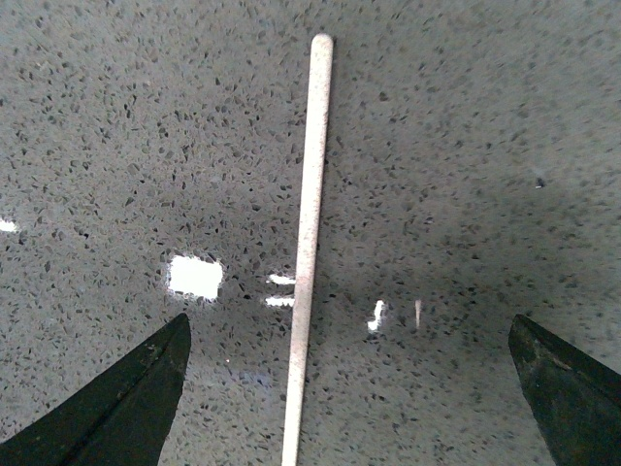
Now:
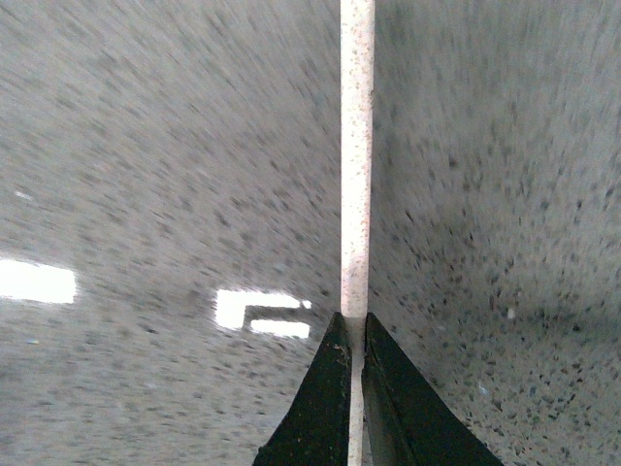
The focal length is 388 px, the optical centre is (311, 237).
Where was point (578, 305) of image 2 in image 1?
[479, 235]
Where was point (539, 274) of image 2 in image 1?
[448, 205]
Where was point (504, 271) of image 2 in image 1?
[418, 200]
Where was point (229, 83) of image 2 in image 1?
out of view
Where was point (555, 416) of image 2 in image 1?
[451, 332]
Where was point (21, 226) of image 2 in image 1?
out of view
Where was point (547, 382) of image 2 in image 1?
[447, 303]
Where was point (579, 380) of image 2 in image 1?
[474, 301]
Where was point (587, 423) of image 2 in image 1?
[476, 339]
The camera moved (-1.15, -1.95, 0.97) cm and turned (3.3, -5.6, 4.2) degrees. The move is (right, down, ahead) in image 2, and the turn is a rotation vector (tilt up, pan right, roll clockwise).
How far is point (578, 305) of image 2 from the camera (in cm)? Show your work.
In image 1: (479, 235)
Lens distortion: small
With the camera's turn undone = (479, 235) rotated by (-3.3, 5.6, -4.2) degrees = (526, 243)
Disparity in y = 243 − 305 = -62 px
Pixels from centre = 243 − 237 = 6 px
Depth = (focal length × move down − pixels from centre × move ahead) ÷ disparity = (388 × (-1.95) − 6 × 0.97) ÷ (-62) = (-756.6 − 5.82) ÷ (-62) = -762.42 ÷ (-62) = 12.3 cm
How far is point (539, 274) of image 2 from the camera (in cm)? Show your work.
In image 1: (448, 205)
Lens distortion: small
With the camera's turn undone = (448, 205) rotated by (-3.3, 5.6, -4.2) degrees = (490, 215)
Disparity in y = 215 − 274 = -59 px
Pixels from centre = 215 − 237 = -22 px
Depth = (focal length × move down − pixels from centre × move ahead) ÷ disparity = (388 × (-1.95) − (-22) × 0.97) ÷ (-59) = (-756.6 − (-21.34)) ÷ (-59) = -735.26 ÷ (-59) = 12.5 cm
